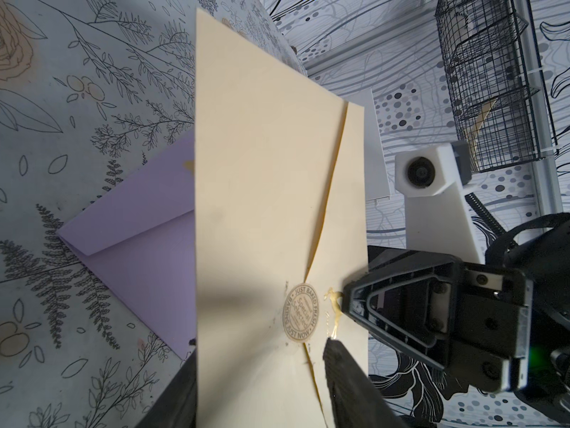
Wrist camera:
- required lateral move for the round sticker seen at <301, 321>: right
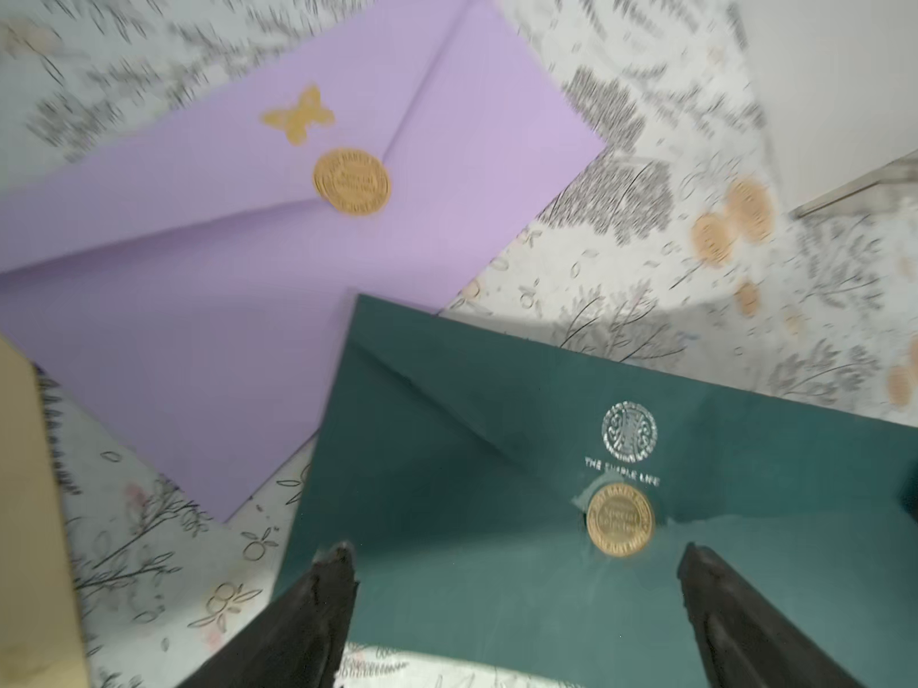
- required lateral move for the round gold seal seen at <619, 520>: right
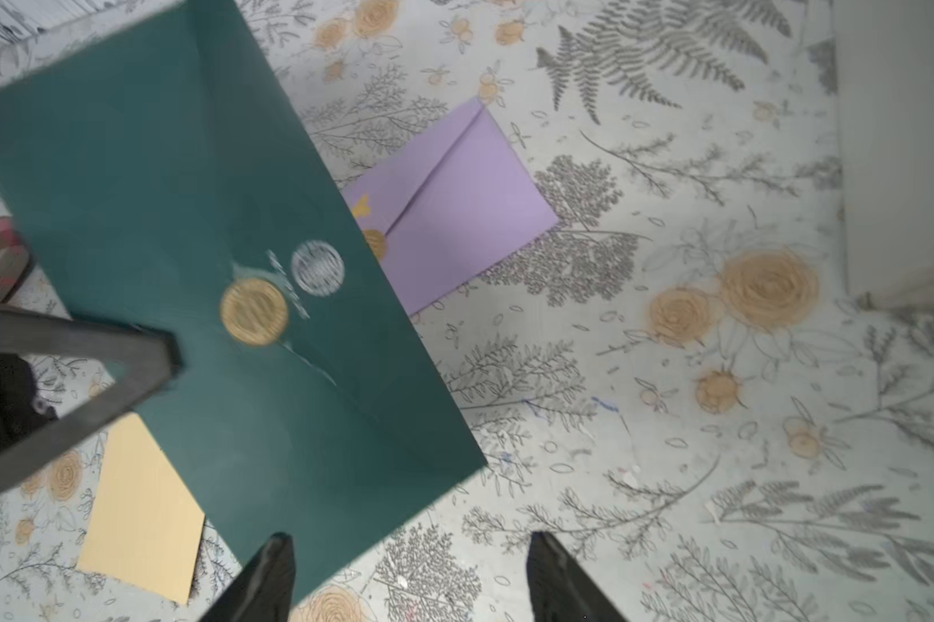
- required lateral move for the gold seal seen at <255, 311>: left
